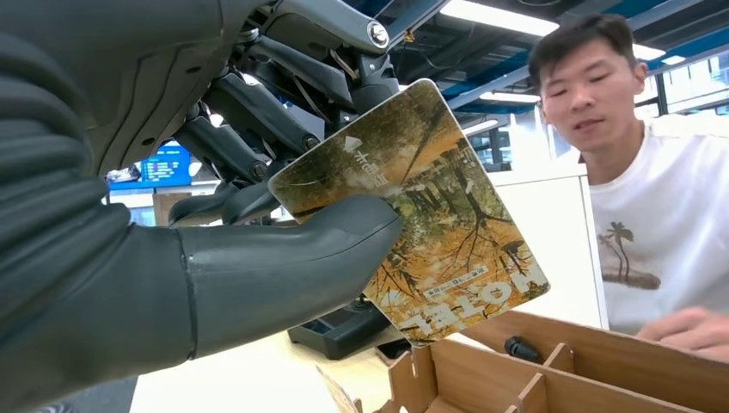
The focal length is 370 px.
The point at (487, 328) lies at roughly 260 mm from the camera.
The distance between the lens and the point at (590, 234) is 477 mm.
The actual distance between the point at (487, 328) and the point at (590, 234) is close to 303 mm.
